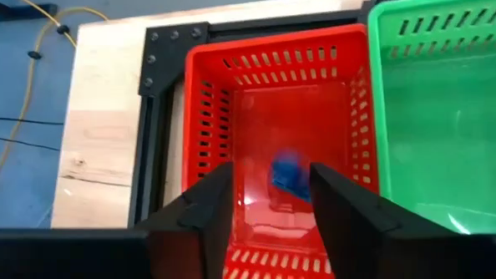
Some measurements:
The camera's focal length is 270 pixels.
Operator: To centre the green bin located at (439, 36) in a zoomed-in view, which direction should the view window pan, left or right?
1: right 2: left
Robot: 1
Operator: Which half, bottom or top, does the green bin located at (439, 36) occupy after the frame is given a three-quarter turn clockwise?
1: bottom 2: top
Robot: 2
